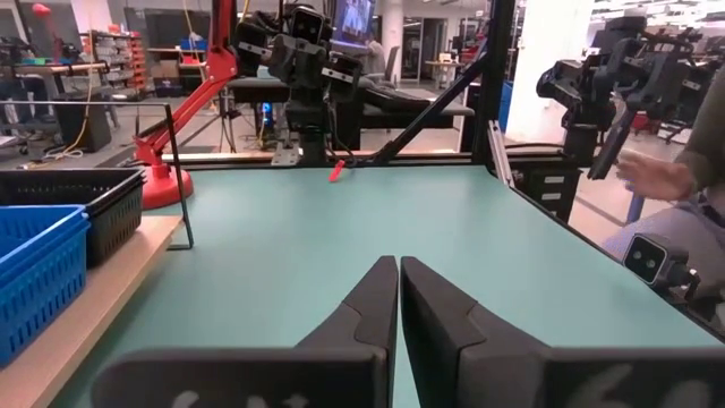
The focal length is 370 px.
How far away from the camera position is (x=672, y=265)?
35.5 centimetres

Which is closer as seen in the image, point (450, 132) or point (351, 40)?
point (351, 40)

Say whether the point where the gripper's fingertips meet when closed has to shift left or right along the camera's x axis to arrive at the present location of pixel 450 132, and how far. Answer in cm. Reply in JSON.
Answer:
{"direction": "right", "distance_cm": 17.1}

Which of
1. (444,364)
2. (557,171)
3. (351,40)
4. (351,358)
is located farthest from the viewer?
(557,171)

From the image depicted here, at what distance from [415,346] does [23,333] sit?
0.309m

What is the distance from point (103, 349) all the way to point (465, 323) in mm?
338

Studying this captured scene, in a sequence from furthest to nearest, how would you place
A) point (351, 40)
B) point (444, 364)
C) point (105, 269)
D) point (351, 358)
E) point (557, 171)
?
point (557, 171) → point (351, 40) → point (105, 269) → point (444, 364) → point (351, 358)

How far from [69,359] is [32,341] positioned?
43mm

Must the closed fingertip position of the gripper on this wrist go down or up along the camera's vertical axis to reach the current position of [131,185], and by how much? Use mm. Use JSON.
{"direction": "up", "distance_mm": 42}

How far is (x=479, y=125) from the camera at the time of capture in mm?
729

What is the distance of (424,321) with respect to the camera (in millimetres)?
77

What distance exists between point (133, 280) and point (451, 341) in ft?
1.135

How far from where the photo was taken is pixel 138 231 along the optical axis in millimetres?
398

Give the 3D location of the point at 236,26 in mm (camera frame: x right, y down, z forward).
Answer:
(-182, -254, 512)

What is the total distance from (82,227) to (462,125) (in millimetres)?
665

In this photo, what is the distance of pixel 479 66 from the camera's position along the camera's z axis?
69.8cm

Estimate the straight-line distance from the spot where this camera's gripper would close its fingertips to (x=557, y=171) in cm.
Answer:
68.6

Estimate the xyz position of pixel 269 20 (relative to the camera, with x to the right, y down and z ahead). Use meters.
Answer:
(-0.139, -0.267, 0.523)

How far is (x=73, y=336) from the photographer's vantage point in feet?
0.875

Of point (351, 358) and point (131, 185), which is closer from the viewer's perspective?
point (351, 358)

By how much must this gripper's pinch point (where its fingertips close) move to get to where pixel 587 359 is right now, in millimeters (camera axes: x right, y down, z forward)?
(11, -4, -75)

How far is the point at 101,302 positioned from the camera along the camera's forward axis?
0.297m

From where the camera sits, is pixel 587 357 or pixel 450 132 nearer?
pixel 587 357

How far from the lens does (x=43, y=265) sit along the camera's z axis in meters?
0.269

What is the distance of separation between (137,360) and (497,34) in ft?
2.529

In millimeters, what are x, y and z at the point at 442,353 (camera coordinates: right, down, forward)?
(14, 26, 66)

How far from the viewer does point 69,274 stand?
0.298 metres
